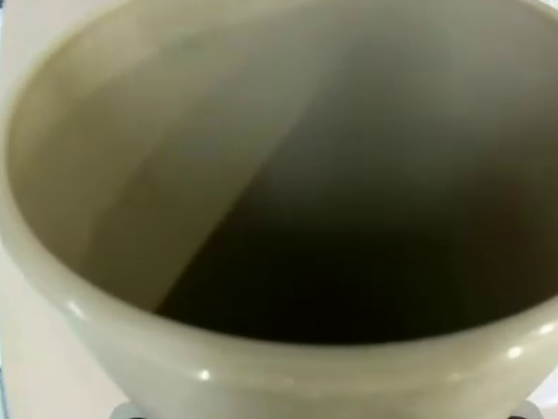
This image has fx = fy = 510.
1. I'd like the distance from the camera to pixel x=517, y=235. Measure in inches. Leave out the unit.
3.9
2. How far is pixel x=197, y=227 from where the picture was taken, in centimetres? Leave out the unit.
12.7
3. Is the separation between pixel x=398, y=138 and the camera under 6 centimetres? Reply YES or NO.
NO.
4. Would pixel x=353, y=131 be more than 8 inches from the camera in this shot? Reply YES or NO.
NO.
